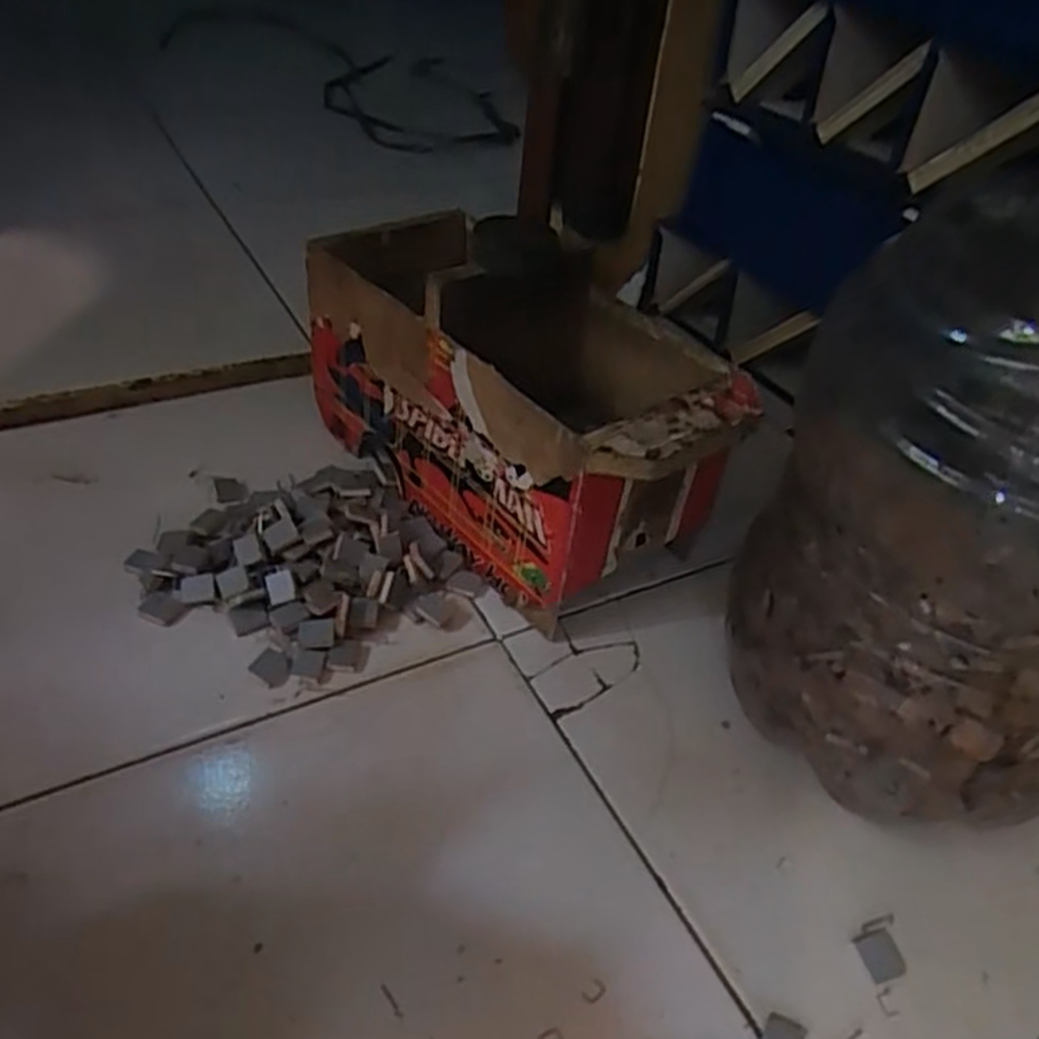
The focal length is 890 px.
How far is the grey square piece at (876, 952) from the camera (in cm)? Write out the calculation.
Opposite edges: (868, 932), (893, 980)
Actual span ≈ 3.0 cm
Span in pixels = √((893 - 868)² + (980 - 932)²) = 54 px
Depth = focal length × actual span / span in pixels = 890 × 3.0 / 54 = 49.4 cm
